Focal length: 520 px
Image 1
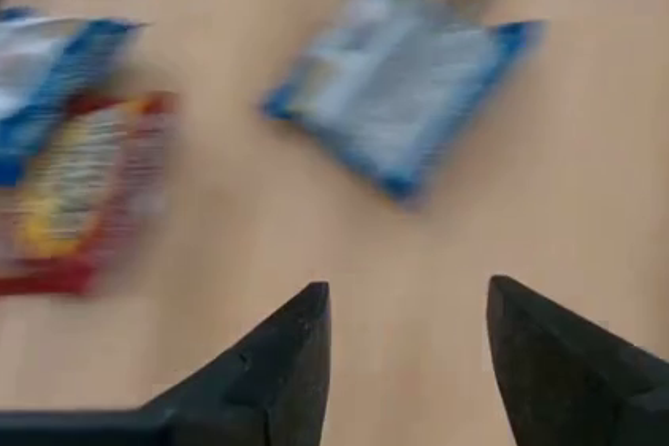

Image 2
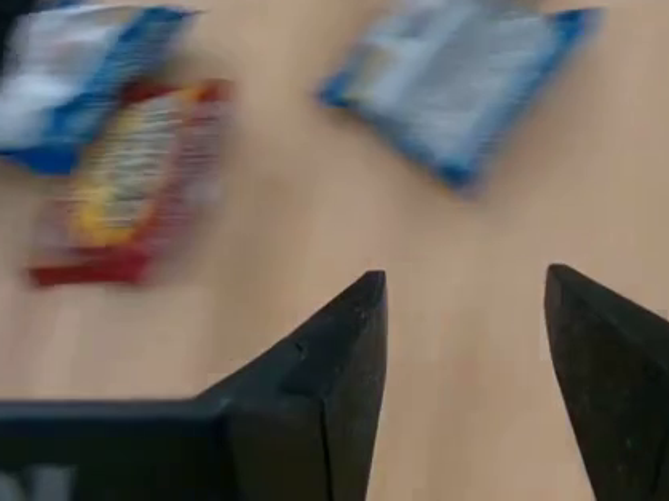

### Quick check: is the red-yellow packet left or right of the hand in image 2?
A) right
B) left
B

